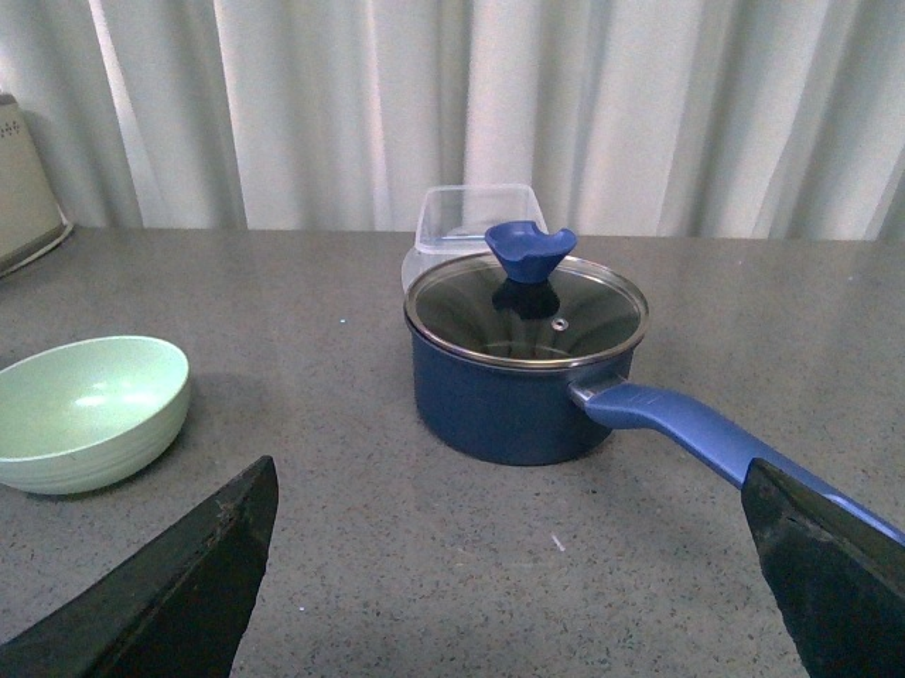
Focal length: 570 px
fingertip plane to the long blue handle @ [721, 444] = 12 cm.
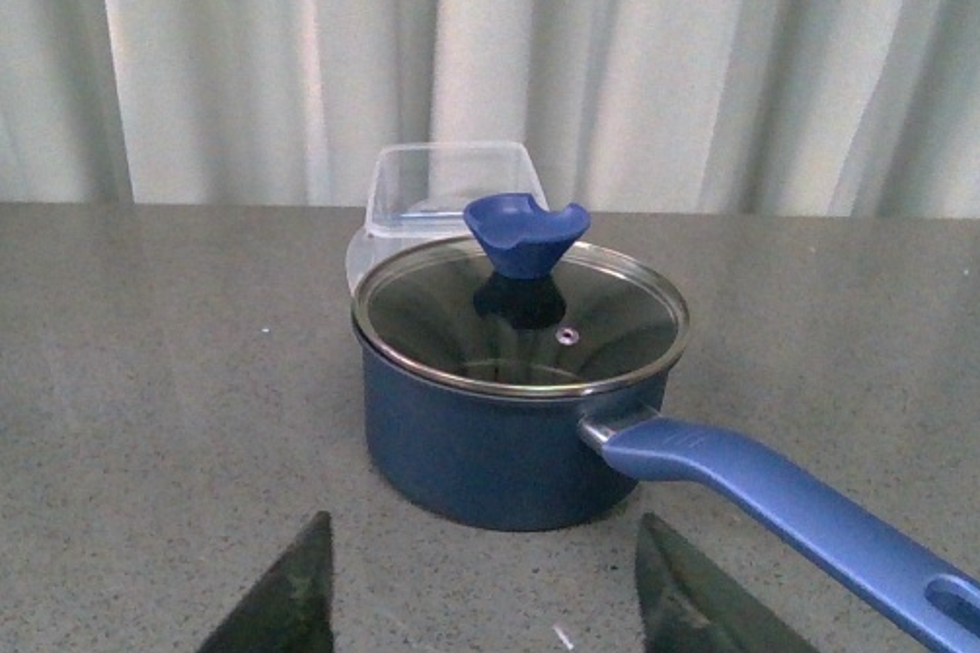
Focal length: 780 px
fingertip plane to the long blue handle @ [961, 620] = 7 cm.
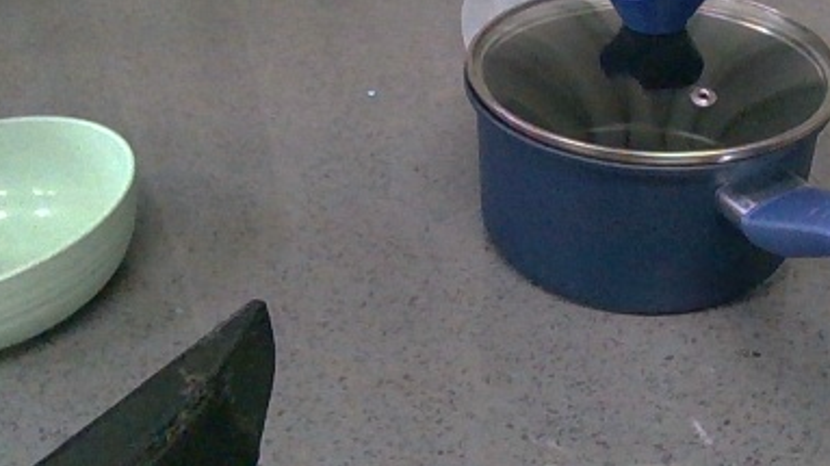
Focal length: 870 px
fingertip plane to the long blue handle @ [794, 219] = 17 cm.
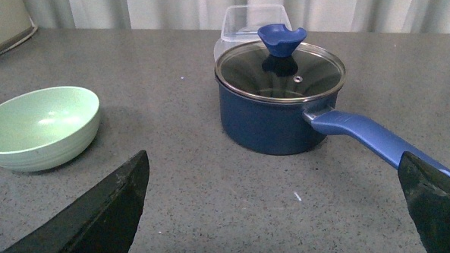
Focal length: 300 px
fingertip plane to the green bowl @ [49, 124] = 25 cm.
